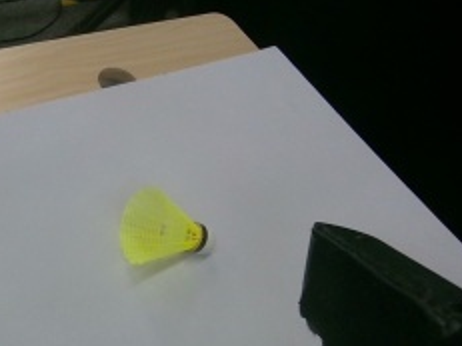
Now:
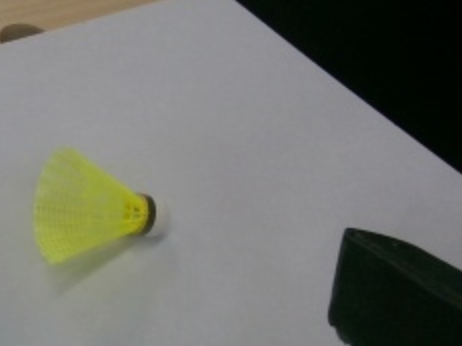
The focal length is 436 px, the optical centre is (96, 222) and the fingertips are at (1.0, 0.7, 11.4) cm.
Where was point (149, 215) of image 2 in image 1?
[202, 239]
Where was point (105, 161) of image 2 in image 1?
[173, 192]
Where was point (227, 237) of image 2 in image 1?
[255, 261]
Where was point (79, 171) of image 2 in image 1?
[156, 200]
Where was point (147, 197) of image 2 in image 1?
[202, 226]
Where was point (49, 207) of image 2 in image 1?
[132, 223]
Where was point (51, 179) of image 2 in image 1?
[135, 204]
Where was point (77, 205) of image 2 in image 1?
[152, 224]
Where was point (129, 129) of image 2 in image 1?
[193, 169]
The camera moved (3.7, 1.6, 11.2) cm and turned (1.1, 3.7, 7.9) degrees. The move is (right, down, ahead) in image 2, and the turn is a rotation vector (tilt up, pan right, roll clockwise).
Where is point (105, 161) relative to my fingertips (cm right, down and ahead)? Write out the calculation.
Match in image 1: (173, 192)
Lens distortion: small
Without the rotation = (173, 192) rotated by (-1.1, -3.7, -7.9) degrees = (140, 192)
Disparity in x = 140 - 105 = 35 px
Pixels from centre = 140 - 96 = 44 px
Depth = (focal length * move right - pixels from centre * move ahead) / disparity = (436 * 3.7 - 44 * 11.2) / 35 = (1613.2 - 492.8) / 35 = 1120.4 / 35 = 32.0 cm
Right of the camera = (x - centre x) * depth / focal length = (105 - 96) * 32.0 / 436 = 0.7 cm
Down from the camera = (y - centre y) * depth / focal length = (161 - 222) * 32.0 / 436 = -4.5 cm
Offset = (right, down, depth) - fingertips = (0.7, -4.5, 32.0) - (1.0, 0.7, 11.4) = (-0.3, -5.2, 20.6) cm
Between the fingers? no
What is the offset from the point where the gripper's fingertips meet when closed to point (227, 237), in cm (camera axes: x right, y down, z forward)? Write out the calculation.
Match in image 1: (255, 261)
Lens distortion: small, but the shift is too small to rely on once the turn is undone
Estimated depth ≈ 30.1 cm
Right of the camera = (x - centre x) * depth / focal length = (227 - 96) * 30.1 / 436 = 9.0 cm
Down from the camera = (y - centre y) * depth / focal length = (237 - 222) * 30.1 / 436 = 1.0 cm
Offset = (right, down, depth) - fingertips = (9.0, 1.0, 30.1) - (1.0, 0.7, 11.4) = (8.0, 0.3, 18.7) cm
Between the fingers? no
